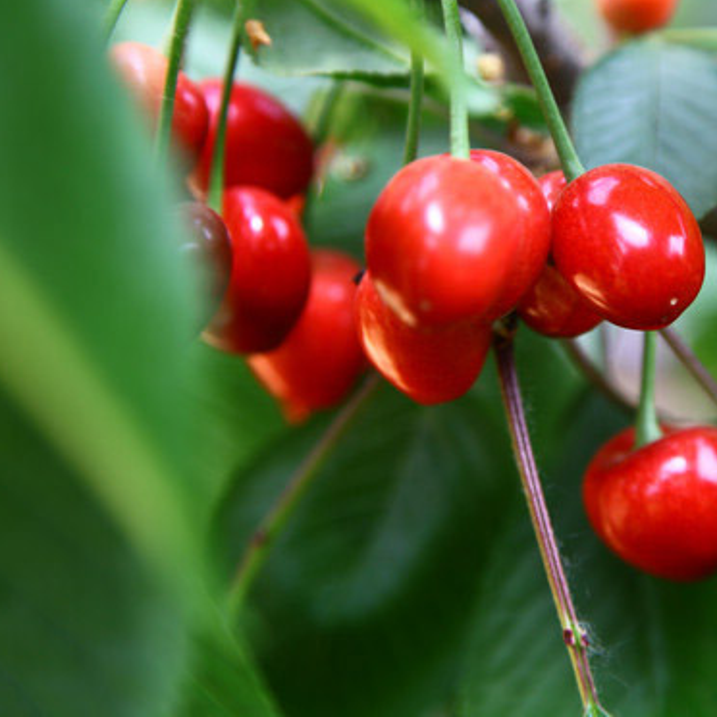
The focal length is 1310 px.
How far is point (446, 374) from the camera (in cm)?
12.4
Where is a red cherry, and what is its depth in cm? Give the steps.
Location: (317, 342)
Edge pixels: (292, 421), (347, 255)
Size in pixels = √((347 − 292)² + (421 − 255)²) = 175 px
Physical size ≈ 2.3 cm
Depth = focal length × physical size / size in pixels = 1310 × 2.3 / 175 = 17.2 cm
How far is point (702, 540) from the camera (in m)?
0.141
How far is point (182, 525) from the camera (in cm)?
7.7
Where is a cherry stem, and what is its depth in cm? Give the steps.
Location: (293, 496)
Edge pixels: (228, 613), (372, 372)
Size in pixels = √((372 − 228)² + (613 − 372)²) = 281 px
Physical size ≈ 3.6 cm
Depth = focal length × physical size / size in pixels = 1310 × 3.6 / 281 = 16.8 cm
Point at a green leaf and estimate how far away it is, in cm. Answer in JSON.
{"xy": [665, 118], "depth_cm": 15.1}
